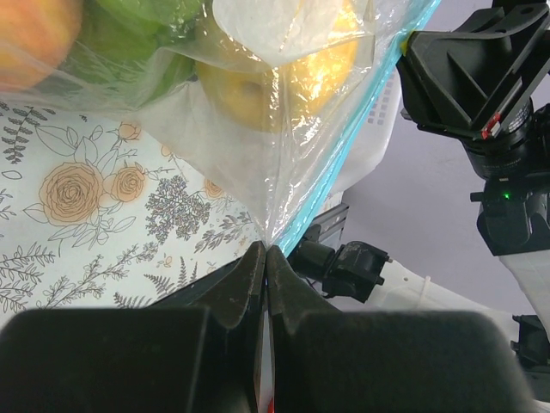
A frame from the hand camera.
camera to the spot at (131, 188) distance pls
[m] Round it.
0.24
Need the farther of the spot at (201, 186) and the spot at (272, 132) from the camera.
spot at (201, 186)
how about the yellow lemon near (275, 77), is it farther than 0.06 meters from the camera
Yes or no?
yes
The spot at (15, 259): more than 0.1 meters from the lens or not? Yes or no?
yes
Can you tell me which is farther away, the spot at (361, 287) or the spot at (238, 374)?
spot at (361, 287)
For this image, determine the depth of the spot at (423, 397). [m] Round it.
0.03
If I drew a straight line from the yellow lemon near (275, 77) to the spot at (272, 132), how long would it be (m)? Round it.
0.02
